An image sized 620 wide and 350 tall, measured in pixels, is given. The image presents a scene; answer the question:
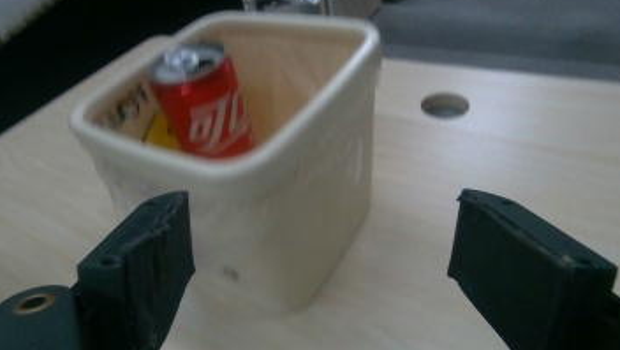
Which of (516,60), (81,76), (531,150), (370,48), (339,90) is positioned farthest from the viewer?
(516,60)

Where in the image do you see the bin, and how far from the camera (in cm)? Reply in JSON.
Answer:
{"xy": [337, 150], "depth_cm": 23.3}

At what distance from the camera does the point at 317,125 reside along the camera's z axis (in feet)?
0.642

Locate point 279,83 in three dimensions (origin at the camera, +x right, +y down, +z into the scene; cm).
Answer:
(-2.6, -7.6, 32.0)

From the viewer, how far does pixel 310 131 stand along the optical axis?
0.192 m

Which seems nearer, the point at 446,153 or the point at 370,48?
the point at 370,48

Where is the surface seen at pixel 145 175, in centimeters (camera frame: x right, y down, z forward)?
(-8.8, 0.0, 19.8)

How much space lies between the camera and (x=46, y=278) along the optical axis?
327 millimetres

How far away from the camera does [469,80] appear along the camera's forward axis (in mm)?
461

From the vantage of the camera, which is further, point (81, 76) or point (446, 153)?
point (81, 76)

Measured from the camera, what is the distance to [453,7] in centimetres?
211.3

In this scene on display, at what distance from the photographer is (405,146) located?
0.392 m

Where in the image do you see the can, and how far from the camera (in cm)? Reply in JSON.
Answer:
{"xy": [205, 106], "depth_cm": 24.3}

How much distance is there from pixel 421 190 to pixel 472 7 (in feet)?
6.856

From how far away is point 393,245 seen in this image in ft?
1.014

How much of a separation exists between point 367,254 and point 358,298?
0.039 m

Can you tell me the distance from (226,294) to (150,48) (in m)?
0.531

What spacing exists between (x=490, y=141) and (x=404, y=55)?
1552mm

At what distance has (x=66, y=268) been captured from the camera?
333mm
